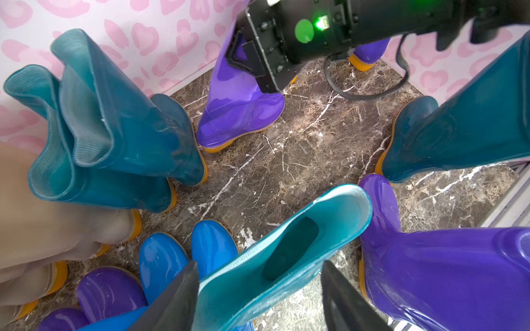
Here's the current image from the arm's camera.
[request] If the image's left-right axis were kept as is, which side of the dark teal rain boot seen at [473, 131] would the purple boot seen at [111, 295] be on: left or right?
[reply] left
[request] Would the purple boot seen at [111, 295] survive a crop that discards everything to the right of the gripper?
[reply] yes
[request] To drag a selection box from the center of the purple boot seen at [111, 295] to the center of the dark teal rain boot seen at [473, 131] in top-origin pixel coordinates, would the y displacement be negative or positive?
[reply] negative
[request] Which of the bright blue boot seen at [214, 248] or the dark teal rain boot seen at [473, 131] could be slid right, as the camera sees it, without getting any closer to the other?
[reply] the dark teal rain boot
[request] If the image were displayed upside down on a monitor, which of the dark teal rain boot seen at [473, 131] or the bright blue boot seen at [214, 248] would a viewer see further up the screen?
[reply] the bright blue boot
